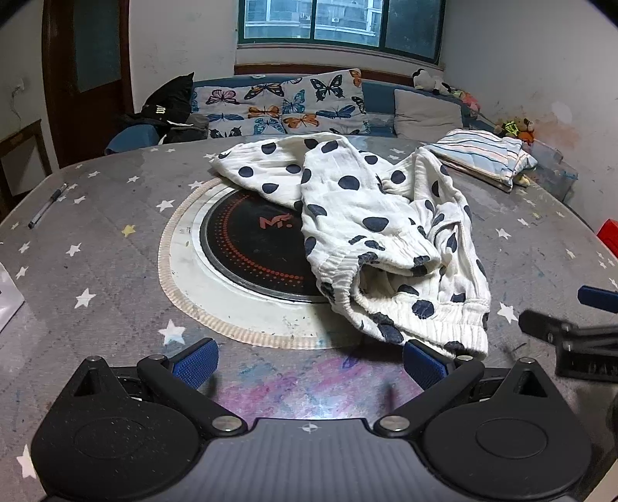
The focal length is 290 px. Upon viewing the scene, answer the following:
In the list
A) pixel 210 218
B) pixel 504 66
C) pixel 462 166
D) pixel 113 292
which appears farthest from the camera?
pixel 504 66

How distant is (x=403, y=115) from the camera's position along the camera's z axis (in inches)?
71.19

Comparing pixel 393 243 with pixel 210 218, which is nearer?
pixel 393 243

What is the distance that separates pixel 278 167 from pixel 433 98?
2034mm

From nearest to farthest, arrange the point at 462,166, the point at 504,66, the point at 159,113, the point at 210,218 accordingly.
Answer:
the point at 210,218
the point at 462,166
the point at 159,113
the point at 504,66

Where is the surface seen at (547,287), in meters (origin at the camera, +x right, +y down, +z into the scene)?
(0.272, 0.018, 0.249)

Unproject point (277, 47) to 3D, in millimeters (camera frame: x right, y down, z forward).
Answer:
(-298, -1929, 1909)

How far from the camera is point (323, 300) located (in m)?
0.22

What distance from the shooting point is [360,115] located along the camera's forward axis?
1733 mm

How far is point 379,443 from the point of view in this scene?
0.05m

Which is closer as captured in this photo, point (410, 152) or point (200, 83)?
point (410, 152)

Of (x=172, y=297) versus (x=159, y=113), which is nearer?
(x=172, y=297)

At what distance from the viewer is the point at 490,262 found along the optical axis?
0.28 meters

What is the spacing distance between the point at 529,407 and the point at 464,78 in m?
3.08

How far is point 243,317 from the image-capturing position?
207 millimetres

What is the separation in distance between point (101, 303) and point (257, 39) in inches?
109.82

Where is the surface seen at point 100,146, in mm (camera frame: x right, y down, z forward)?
(-1793, -1066, 1779)

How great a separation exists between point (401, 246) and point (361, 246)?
0.04 m

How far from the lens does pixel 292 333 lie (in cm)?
19.8

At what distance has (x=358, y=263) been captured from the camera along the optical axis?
171 mm

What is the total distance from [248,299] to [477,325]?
17.3 centimetres

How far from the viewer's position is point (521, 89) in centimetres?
144.3

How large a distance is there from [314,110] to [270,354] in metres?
1.86
